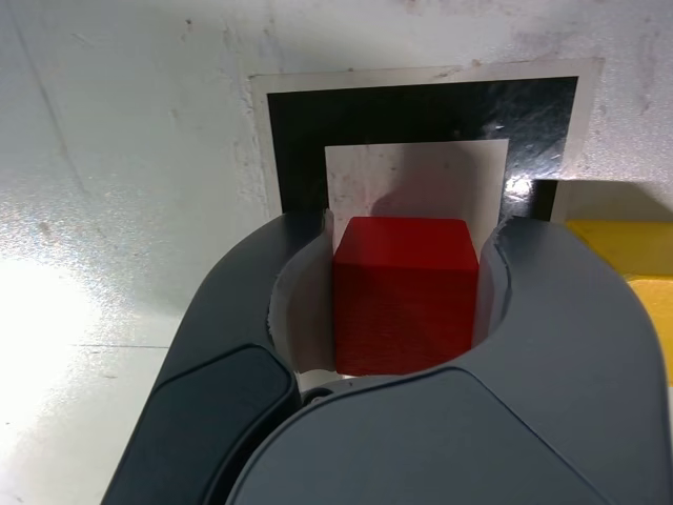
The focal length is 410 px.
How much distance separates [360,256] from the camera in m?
0.114

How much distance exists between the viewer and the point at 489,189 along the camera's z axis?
14.4cm

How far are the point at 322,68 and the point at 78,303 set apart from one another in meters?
0.152

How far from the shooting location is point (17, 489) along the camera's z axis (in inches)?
10.65

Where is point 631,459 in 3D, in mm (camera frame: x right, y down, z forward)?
(36, 25, 49)

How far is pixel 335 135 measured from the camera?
0.140m

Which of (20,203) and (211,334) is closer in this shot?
(211,334)

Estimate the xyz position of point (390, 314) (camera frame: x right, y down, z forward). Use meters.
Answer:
(0.015, 0.016, 0.111)

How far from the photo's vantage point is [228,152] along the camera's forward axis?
0.146m

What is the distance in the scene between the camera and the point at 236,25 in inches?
4.98

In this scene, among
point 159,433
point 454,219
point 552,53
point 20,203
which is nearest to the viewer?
point 159,433

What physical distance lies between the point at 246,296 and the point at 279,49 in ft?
0.279

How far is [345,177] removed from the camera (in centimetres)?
14.7

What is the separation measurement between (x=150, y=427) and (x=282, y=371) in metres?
0.022

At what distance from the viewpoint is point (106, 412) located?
0.733ft

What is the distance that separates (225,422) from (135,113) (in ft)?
0.399

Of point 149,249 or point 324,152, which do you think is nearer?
point 324,152

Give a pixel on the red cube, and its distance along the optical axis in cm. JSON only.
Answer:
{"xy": [405, 288], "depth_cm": 10.9}
